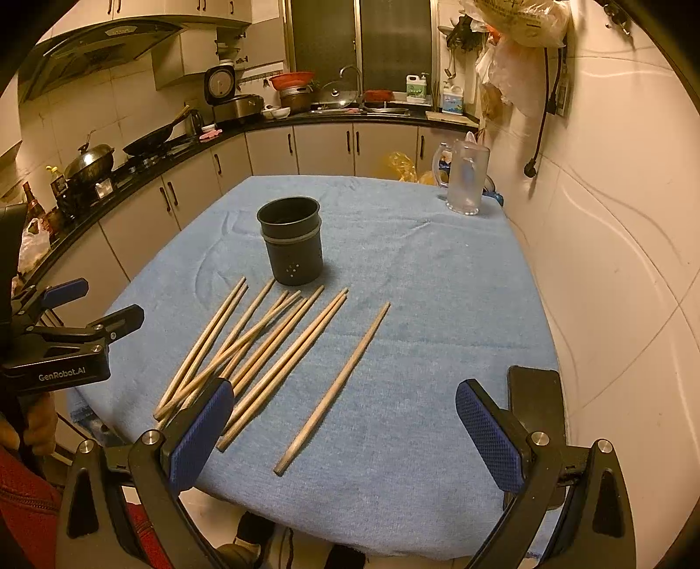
Input: Please work out how wide the dark round cup @ column 280, row 216 is.
Output: roughly 70 mm
Input: the blue cloth @ column 392, row 477 vs the dark round cup @ column 280, row 216, which is further away
Output: the dark round cup
